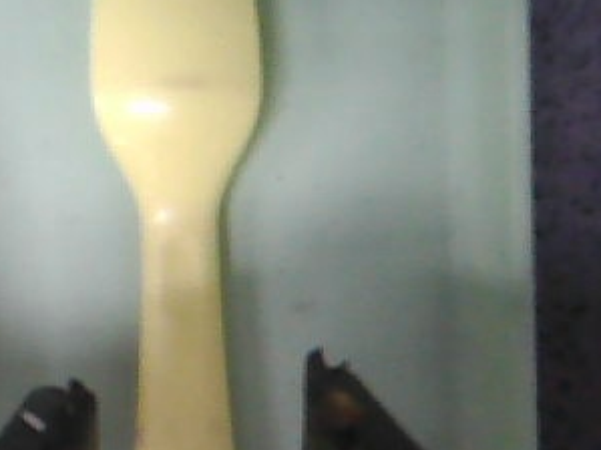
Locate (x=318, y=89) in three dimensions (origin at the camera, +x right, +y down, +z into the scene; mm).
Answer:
(3, -21, 157)

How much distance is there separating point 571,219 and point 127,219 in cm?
7.0

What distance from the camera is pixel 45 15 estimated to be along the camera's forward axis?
153mm

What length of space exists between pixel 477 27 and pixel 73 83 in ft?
0.209

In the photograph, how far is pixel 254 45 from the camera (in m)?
0.149

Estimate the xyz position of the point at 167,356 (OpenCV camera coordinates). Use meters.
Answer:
(-0.020, 0.020, 0.153)

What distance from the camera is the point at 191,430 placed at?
152 millimetres

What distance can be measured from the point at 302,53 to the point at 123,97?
30 mm

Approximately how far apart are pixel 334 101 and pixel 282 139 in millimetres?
10

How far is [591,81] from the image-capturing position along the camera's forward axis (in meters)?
0.164

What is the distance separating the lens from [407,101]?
15.8cm

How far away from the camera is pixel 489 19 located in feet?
0.510

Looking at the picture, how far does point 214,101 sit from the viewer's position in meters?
0.149

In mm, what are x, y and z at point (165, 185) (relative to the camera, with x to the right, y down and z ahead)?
(-21, -6, 151)

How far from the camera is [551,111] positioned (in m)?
0.163

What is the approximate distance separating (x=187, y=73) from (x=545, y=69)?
58 mm

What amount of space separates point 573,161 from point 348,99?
0.121 ft

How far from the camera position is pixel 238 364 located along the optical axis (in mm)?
157
